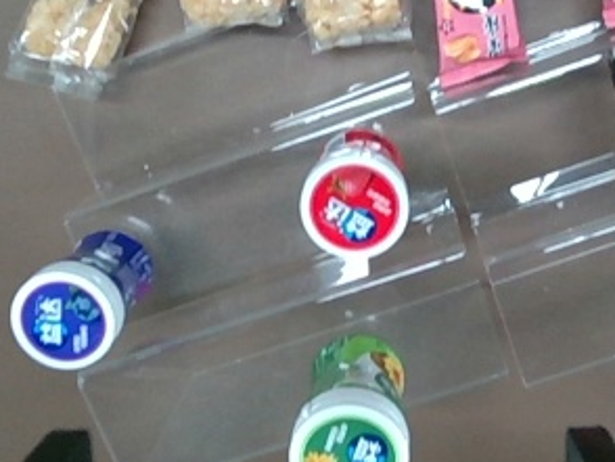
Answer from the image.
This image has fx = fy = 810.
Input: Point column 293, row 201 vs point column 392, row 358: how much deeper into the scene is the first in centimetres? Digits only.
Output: 14.3
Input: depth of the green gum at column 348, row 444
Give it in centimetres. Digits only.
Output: 37.4
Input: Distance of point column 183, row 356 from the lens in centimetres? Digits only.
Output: 49.8
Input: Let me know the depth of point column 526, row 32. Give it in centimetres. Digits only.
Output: 53.3
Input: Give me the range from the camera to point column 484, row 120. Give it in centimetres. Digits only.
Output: 55.4
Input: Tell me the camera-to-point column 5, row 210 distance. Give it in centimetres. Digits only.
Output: 61.2
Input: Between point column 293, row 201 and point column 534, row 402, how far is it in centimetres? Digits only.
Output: 23.9
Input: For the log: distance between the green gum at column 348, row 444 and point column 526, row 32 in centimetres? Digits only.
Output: 31.0
